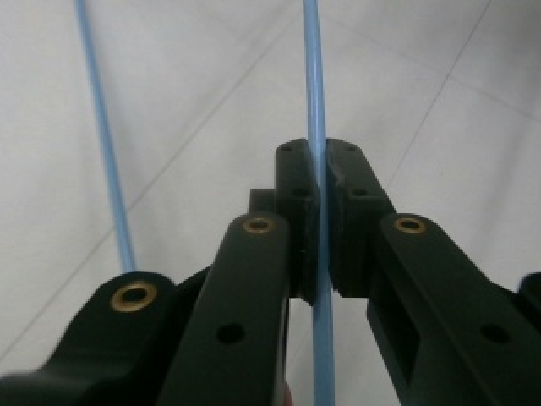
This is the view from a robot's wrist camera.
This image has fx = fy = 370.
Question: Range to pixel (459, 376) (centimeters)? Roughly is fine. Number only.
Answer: 5

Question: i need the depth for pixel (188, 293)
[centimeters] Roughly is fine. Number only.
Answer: 7

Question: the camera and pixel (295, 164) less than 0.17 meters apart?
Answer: yes

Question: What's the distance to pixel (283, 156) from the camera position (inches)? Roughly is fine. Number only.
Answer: 4

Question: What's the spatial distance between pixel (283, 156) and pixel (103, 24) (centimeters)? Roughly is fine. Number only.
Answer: 16

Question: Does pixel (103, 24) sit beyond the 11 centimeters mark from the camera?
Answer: yes

